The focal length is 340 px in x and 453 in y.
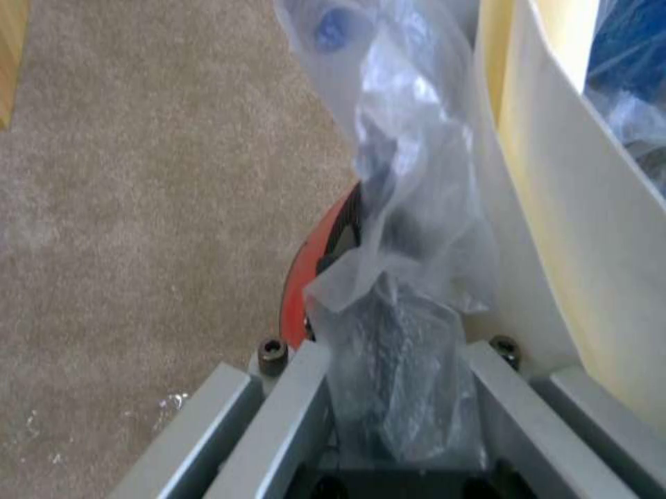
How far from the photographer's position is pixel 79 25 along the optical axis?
1.707 feet

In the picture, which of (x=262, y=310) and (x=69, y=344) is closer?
(x=69, y=344)

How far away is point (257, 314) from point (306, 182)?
0.20 meters

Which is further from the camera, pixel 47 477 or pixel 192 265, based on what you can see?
pixel 192 265

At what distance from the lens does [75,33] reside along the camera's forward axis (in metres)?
0.51

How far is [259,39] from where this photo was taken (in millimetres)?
662

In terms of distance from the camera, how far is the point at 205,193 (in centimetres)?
51.4

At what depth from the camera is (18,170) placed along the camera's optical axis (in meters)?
0.42

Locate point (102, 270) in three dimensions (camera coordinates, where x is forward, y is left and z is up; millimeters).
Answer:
(425, 290, -21)

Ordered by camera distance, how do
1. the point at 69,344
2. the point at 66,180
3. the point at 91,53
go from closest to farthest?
the point at 69,344
the point at 66,180
the point at 91,53

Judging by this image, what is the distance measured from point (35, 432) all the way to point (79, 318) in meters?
0.10

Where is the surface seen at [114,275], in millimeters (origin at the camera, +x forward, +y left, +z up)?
(429, 276, -26)

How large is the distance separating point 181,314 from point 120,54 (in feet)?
1.11

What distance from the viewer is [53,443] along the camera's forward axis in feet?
1.16

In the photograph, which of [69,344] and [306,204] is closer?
[69,344]

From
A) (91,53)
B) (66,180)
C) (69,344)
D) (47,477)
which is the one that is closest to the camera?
(47,477)

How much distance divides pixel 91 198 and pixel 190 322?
18.1 cm

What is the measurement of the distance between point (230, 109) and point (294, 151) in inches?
4.75

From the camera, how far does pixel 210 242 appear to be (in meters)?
0.49

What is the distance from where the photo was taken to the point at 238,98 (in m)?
0.60

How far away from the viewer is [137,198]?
1.543 ft

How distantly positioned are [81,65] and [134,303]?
294mm

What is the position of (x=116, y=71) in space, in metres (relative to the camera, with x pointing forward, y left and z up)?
(0.520, 0.334, 0.206)
